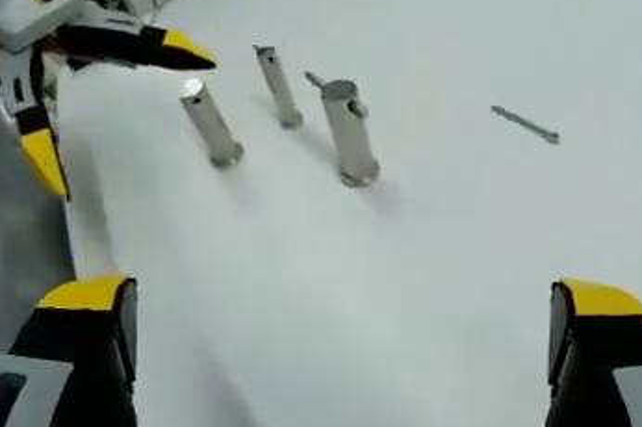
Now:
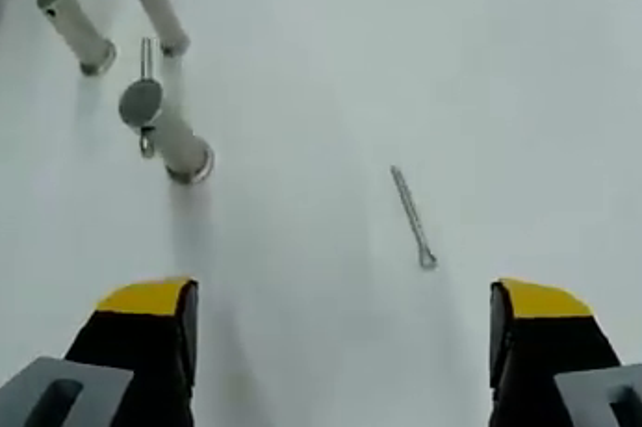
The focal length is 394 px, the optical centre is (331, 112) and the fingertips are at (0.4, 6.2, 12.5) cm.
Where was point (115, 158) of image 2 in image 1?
[293, 198]
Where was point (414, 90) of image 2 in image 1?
[472, 70]
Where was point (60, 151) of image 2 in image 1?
[230, 223]
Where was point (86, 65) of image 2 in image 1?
[219, 160]
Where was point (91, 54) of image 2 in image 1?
[225, 149]
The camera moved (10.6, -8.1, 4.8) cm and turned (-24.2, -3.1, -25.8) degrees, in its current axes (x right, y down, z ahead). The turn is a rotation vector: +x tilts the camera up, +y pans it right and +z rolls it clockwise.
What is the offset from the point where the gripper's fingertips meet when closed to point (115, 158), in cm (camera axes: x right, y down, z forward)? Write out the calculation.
Same point in image 1: (293, 198)
Lens distortion: too large to triangulate
Estimated depth ≈ 18.9 cm
Right of the camera ≈ -11.6 cm
Down from the camera ≈ 2.5 cm
From the fingertips = (right, down, depth) - fingertips = (-11.6, 2.5, 18.9) - (0.4, 6.2, 12.5) = (-12.0, -3.7, 6.4) cm
Is that point where the fingertips would close? no
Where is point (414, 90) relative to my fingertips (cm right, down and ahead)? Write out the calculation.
Same point in image 1: (472, 70)
Lens distortion: small
Without the rotation = (472, 70) rotated by (24.2, 3.1, 25.8) degrees = (558, -29)
Disparity in x = 558 - 414 = 144 px
Pixels from centre = 558 - 331 = 227 px
Depth = (focal length × move right - pixels from centre × move ahead) / disparity = (394 × 10.6 - 227 × 4.8) / 144 = (4176.4 - 1089.6) / 144 = 3086.8 / 144 = 21.4 cm
Right of the camera = (x - centre x) × depth / focal length = (414 - 331) × 21.4 / 394 = 4.5 cm
Down from the camera = (y - centre y) × depth / focal length = (90 - 112) × 21.4 / 394 = -1.2 cm
From the fingertips = (right, down, depth) - fingertips = (4.5, -1.2, 21.4) - (0.4, 6.2, 12.5) = (4.1, -7.4, 8.9) cm
Is that point where the fingertips would close? no
